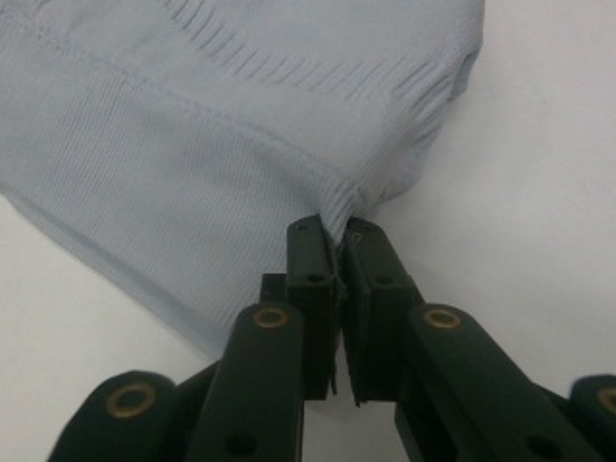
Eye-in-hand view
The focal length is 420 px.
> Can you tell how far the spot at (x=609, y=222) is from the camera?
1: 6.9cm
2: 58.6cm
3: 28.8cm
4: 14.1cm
4: 14.1cm
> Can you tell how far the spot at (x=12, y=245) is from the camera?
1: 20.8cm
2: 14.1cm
2: 14.1cm
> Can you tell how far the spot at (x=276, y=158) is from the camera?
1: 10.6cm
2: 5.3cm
1: 10.6cm
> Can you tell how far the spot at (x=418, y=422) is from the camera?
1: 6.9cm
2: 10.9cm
1: 6.9cm
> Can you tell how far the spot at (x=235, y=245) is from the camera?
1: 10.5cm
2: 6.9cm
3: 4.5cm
1: 10.5cm
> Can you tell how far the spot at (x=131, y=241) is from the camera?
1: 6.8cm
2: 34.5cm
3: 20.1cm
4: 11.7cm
4: 11.7cm
